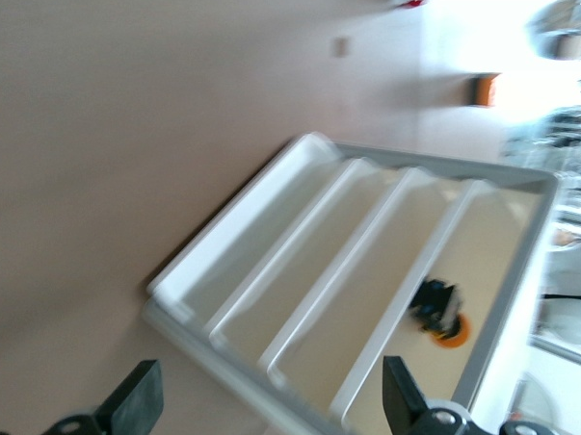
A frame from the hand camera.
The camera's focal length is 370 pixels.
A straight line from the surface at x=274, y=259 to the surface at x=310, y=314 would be 72 millimeters long.
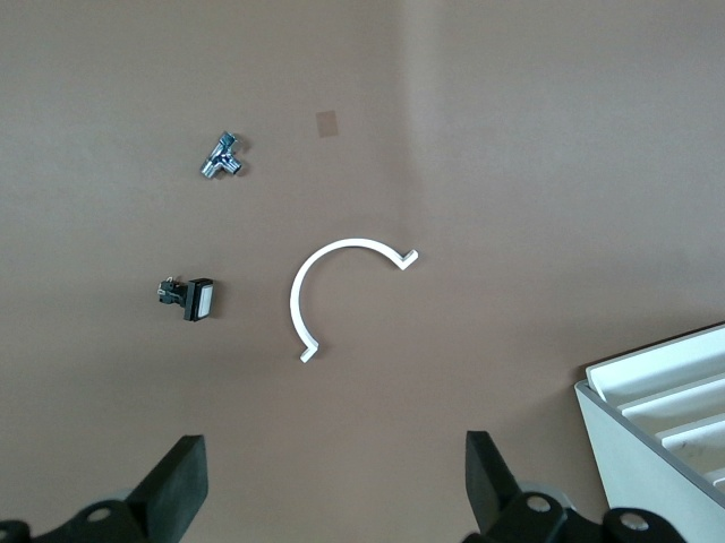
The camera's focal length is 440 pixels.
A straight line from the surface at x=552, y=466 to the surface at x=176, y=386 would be 523 millimeters long.
